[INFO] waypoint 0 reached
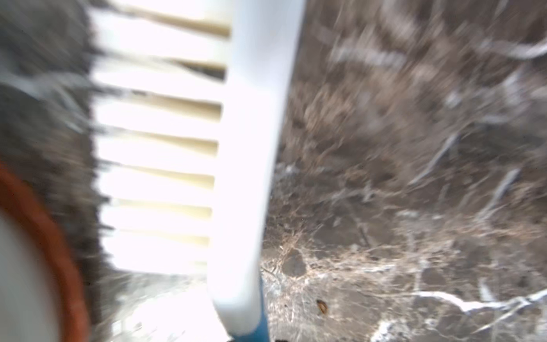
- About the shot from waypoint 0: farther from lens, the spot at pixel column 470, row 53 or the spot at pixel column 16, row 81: spot at pixel column 470, row 53
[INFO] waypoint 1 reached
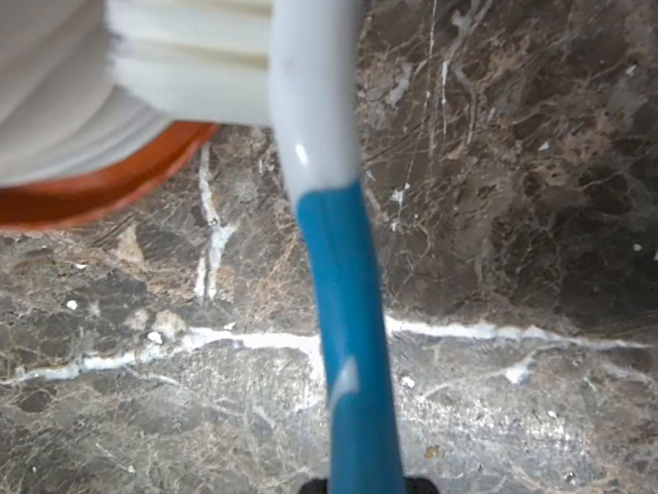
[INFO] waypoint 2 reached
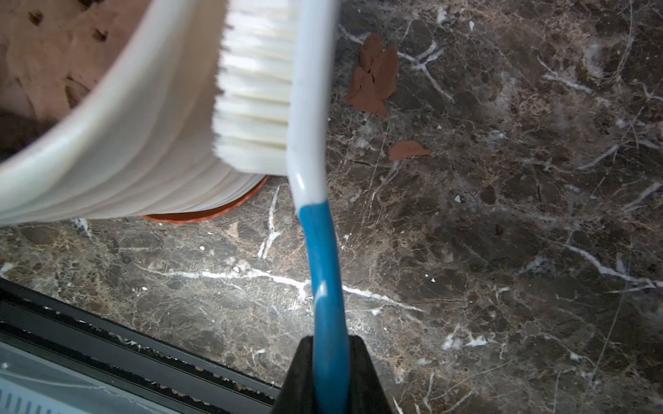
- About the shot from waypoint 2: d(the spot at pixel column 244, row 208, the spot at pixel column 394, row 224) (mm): 150
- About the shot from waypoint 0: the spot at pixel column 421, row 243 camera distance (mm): 182
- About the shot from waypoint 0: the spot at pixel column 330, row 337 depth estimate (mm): 170
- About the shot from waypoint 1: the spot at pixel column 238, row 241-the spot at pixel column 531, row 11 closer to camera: spot at pixel column 531, row 11
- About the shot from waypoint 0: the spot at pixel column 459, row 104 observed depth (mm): 185
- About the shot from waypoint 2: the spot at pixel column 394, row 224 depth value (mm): 231
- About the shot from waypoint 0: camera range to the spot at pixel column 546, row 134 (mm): 199
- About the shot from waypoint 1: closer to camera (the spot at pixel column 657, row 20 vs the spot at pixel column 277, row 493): spot at pixel column 657, row 20
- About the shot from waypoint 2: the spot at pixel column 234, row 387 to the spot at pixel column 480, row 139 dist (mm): 342
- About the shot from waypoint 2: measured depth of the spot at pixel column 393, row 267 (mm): 232
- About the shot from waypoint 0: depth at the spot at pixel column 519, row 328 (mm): 200
